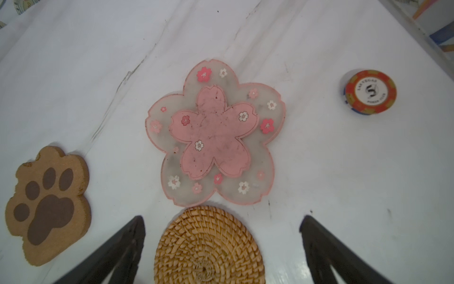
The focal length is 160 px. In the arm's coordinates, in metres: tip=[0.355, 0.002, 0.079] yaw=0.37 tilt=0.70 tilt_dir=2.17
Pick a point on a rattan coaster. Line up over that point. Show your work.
Rattan coaster: pixel (208, 248)
Spot straight below the gripper: (231, 202)
Error right in the image ≈ -0.022 m
Error up in the image ≈ -0.038 m
Image right, in the arm's axes = (cos(yaw), sin(yaw)) = (cos(0.37), sin(0.37)) = (0.932, 0.362)
Image up, in the arm's axes = (-sin(yaw), cos(yaw)) = (-0.362, 0.932)
Move = error right · image right + error up · image up = -0.022 · (0.932, 0.362) + (-0.038) · (-0.362, 0.932) = (-0.007, -0.043) m
New position = tip + move = (0.355, 0.002) + (-0.007, -0.043) = (0.348, -0.041) m
Length of the move = √((-0.007)² + (-0.043)²) = 0.044 m
Lined up before moving (within 0.02 m)? 0.044 ≥ 0.02, so no
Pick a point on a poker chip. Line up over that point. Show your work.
Poker chip: pixel (370, 92)
Spot straight below the gripper: (231, 202)
Error right in the image ≈ 0.133 m
Error up in the image ≈ 0.096 m
Image right, in the arm's axes = (cos(yaw), sin(yaw)) = (cos(0.37), sin(0.37)) = (0.932, 0.362)
Image up, in the arm's axes = (-sin(yaw), cos(yaw)) = (-0.362, 0.932)
Move = error right · image right + error up · image up = 0.133 · (0.932, 0.362) + 0.096 · (-0.362, 0.932) = (0.089, 0.138) m
New position = tip + move = (0.355, 0.002) + (0.089, 0.138) = (0.444, 0.140) m
Length of the move = √(0.089² + 0.138²) = 0.164 m
Lined up before moving (within 0.02 m)? 0.164 ≥ 0.02, so no
